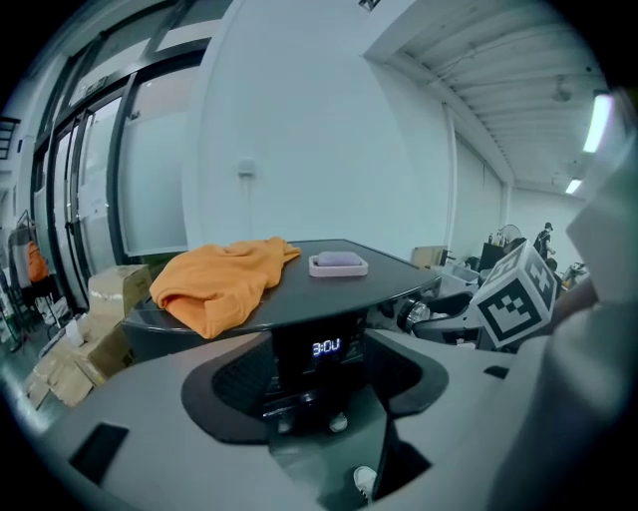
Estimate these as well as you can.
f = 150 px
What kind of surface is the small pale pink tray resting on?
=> A dark tabletop.
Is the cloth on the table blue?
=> No, the cloth on the table is orange.
The surface at (435, 143) is further than the lit display located at (327, 346) by how much, in centimetres? Leave out the unit.
=> 89.4
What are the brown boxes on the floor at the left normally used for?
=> They are normally used for packing, storing or shipping things.
